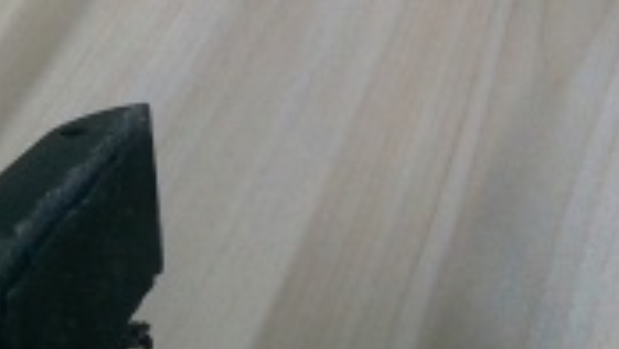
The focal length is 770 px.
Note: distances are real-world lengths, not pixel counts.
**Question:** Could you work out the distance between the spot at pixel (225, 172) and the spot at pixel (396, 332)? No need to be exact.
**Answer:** 2 inches

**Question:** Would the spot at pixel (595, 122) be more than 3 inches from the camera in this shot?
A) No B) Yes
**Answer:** B

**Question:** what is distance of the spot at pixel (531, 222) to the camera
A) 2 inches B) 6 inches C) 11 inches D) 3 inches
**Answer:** B

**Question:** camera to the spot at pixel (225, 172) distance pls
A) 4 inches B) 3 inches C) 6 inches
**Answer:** C

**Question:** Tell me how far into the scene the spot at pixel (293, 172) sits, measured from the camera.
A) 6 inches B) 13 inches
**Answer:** A

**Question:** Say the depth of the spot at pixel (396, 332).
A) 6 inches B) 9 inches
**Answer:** A

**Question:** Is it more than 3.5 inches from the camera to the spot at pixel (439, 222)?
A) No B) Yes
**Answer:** B

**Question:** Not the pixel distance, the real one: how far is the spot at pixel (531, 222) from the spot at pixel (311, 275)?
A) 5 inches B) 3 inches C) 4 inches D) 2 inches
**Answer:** D

